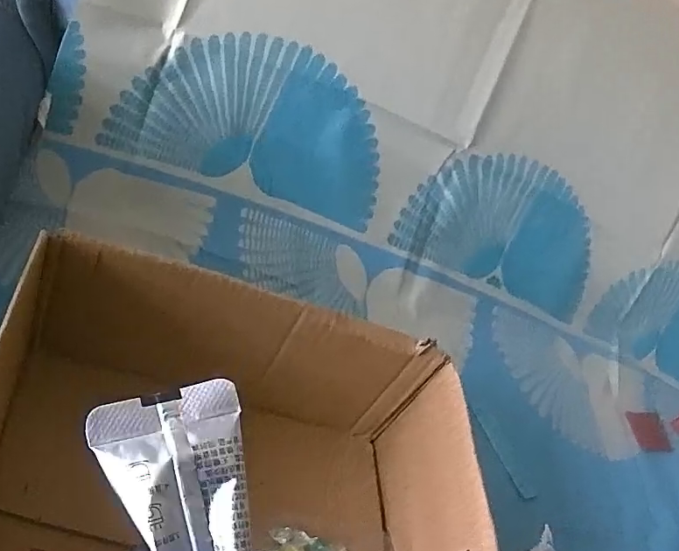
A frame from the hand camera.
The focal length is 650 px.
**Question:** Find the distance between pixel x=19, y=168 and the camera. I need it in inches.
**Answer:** I'd say 20.8 inches.

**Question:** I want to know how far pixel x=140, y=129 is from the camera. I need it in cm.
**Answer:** It's 58.2 centimetres away.

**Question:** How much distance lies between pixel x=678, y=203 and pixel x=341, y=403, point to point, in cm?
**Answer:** Around 55.5 centimetres.

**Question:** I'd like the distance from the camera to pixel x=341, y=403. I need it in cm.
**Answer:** Roughly 46.9 centimetres from the viewpoint.

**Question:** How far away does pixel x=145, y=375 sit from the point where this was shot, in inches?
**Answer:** That's 17.1 inches.

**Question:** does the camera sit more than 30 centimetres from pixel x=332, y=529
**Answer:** yes

